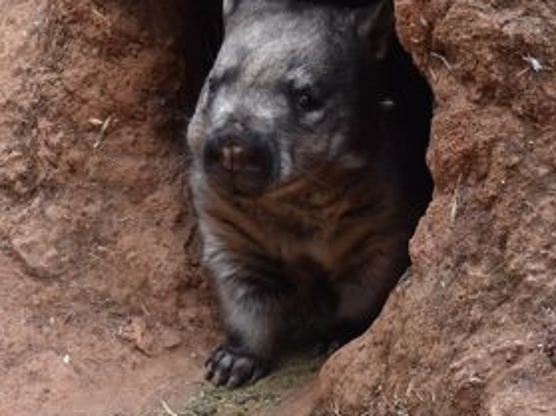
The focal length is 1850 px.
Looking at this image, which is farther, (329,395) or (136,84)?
(136,84)

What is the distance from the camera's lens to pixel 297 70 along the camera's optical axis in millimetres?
5214

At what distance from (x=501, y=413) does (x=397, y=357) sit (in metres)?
0.46

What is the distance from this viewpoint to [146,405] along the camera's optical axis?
16.8ft

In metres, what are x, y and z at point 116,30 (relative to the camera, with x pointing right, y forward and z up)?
(-0.48, 5.53, 0.53)

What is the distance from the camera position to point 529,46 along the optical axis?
4.18 metres

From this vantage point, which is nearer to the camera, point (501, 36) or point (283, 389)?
point (501, 36)

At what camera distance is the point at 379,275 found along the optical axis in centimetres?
540

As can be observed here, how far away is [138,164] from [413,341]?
1.58 metres

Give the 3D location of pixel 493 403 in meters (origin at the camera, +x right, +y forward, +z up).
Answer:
(0.46, 3.99, -0.42)

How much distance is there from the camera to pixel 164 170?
568 centimetres

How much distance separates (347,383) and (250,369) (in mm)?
735

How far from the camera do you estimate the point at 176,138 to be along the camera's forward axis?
5.74 m

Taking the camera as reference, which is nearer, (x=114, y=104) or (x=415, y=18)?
(x=415, y=18)

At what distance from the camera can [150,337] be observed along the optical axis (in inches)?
213

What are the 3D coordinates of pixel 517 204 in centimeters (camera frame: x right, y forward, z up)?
(54, 420, 1)

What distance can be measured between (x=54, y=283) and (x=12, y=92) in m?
0.67

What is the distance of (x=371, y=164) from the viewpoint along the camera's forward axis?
5356 mm

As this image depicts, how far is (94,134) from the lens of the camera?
18.3 feet

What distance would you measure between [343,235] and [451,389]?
4.36ft

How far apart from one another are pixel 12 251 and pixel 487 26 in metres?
1.87
